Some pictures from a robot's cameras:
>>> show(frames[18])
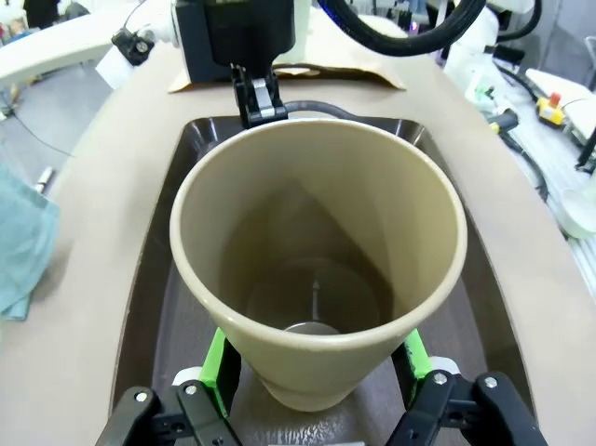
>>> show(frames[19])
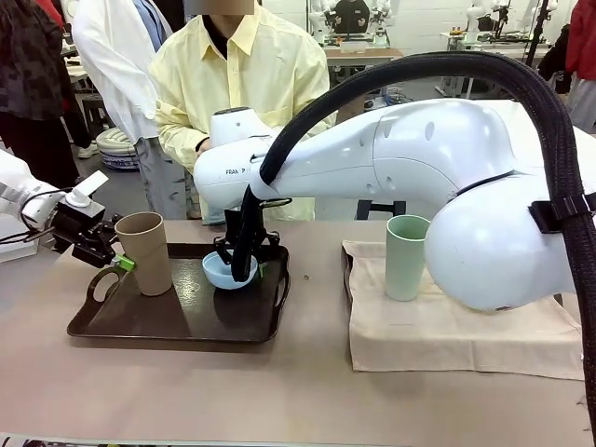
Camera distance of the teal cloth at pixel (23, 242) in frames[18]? 24.2 cm
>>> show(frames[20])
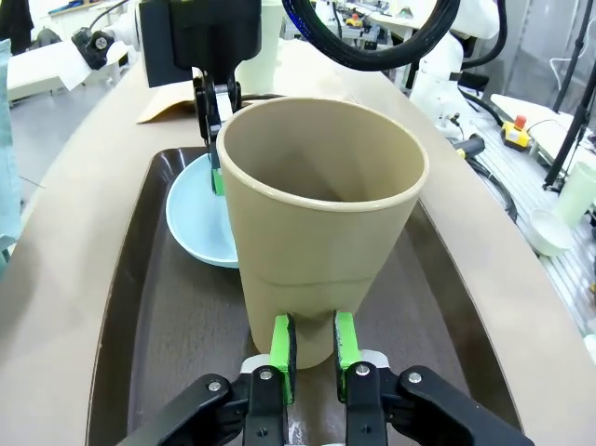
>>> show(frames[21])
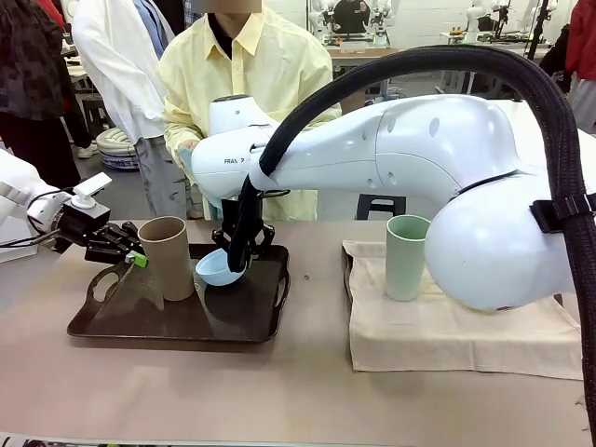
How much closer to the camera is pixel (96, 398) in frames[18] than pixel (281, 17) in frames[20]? 26.8 cm
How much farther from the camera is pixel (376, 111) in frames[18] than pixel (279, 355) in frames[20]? 33.8 cm
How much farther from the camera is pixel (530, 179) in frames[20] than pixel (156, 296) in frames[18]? 49.9 cm
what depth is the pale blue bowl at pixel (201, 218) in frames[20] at 28.1 cm
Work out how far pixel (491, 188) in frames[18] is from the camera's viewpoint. 35.6 cm
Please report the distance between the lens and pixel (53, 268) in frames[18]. 26.6 cm
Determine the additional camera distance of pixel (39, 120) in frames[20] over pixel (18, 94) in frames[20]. 151.5 cm
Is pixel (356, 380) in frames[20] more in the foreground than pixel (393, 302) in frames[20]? yes
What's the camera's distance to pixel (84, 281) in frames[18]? 26.0 cm
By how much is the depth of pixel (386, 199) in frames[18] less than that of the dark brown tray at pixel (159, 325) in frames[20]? 12.1 cm
